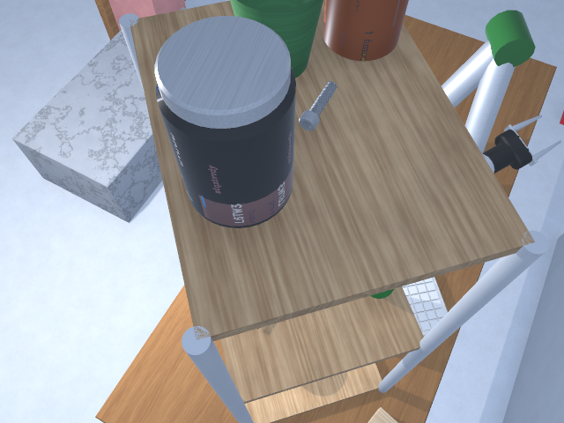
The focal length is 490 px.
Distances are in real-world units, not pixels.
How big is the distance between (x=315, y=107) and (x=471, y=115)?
643mm

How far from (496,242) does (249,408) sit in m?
0.665

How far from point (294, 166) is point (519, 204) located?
1.827m

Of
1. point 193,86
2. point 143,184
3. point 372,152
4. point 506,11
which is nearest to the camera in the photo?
point 193,86

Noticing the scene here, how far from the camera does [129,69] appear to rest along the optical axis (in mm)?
1954

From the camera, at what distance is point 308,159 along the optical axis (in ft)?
1.323

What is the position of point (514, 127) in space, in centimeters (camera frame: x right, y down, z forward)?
(51.2, -18.6, 108.0)

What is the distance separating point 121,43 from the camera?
6.640 ft

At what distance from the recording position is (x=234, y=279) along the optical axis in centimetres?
35.2

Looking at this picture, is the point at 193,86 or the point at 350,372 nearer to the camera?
the point at 193,86

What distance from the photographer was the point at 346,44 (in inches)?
17.21

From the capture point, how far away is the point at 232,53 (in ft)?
0.911

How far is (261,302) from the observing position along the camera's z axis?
0.344 metres

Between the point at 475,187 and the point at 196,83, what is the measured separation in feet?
0.790

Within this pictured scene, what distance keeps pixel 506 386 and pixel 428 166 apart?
1512 millimetres

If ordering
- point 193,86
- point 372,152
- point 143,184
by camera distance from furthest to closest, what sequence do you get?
point 143,184, point 372,152, point 193,86

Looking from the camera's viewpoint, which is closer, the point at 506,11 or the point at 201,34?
the point at 201,34

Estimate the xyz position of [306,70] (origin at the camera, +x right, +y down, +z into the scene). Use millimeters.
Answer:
(22, -130, 451)

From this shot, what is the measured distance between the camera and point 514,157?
1051 millimetres

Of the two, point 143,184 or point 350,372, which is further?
point 143,184

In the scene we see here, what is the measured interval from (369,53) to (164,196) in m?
1.647

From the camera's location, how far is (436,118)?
42.3 cm

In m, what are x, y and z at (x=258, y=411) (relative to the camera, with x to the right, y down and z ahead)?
(-0.043, 0.366, 0.893)
